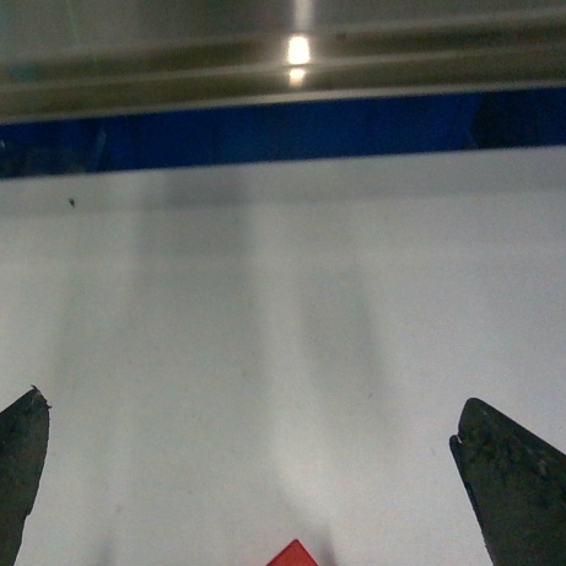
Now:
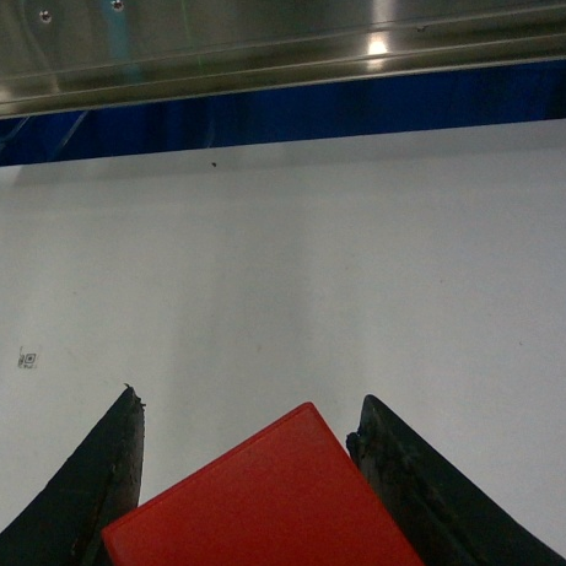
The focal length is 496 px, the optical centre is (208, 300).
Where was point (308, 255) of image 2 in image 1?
[198, 353]
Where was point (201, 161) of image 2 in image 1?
[56, 196]
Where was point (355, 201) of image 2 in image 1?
[262, 264]
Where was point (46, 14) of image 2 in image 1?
out of view
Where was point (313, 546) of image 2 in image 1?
out of view
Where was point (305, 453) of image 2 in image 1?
on the gripper
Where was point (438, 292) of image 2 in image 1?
[377, 414]
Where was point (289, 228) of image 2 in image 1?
[172, 307]
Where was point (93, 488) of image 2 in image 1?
on the gripper
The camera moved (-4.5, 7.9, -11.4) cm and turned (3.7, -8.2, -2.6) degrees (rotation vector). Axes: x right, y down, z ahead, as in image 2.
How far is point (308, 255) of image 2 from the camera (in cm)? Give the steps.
Match in image 1: (198, 353)
Lens distortion: small
Without the rotation = (198, 353) rotated by (-3.7, 8.2, 2.6) degrees = (266, 387)
Parallax in y = 387 − 255 = 132 px
Pixels from centre = 387 − 300 = 87 px
Depth = (focal length × move down − pixels from centre × move ahead) ÷ parallax = (496 × 7.9 − 87 × (-11.4)) ÷ 132 = (3918.4 − (-991.8)) ÷ 132 = 4910.2 ÷ 132 = 37.2 cm
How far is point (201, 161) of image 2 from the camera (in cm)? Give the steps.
Match in image 1: (56, 196)
Lens distortion: small
Without the rotation = (56, 196) rotated by (-3.7, 8.2, 2.6) degrees = (136, 227)
Parallax in y = 227 − 161 = 66 px
Pixels from centre = 227 − 300 = -73 px
Depth = (focal length × move down − pixels from centre × move ahead) ÷ parallax = (496 × 7.9 − (-73) × (-11.4)) ÷ 66 = (3918.4 − 832.2) ÷ 66 = 3086.2 ÷ 66 = 46.8 cm
